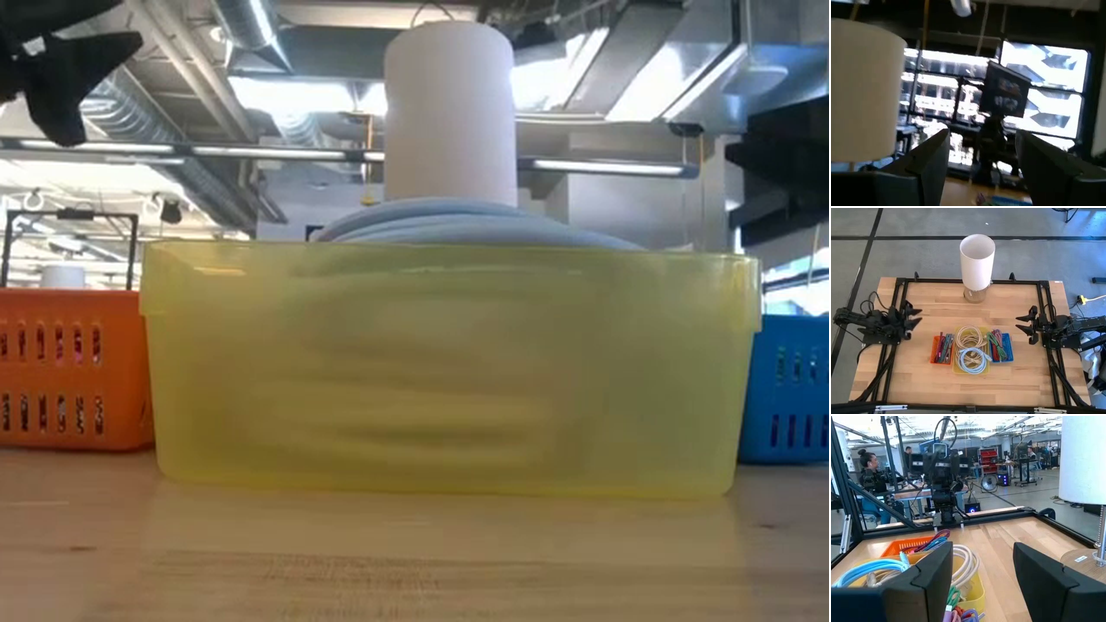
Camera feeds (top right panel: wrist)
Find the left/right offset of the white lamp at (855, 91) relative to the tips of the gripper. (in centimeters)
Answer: Left 20.6 cm.
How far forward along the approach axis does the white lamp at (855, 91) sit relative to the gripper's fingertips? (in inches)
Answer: About 8.6 in.
